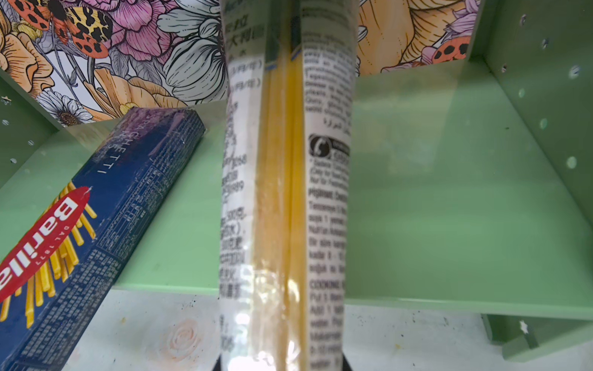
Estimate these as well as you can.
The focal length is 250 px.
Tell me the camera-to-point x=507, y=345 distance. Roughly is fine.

Roughly 18 cm.

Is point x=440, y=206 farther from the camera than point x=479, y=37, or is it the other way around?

Point x=479, y=37 lies farther out.

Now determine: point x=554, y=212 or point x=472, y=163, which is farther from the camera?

The more distant is point x=472, y=163.

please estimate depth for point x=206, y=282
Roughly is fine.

Close to 15 cm.

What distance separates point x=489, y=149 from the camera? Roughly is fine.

About 17 cm.

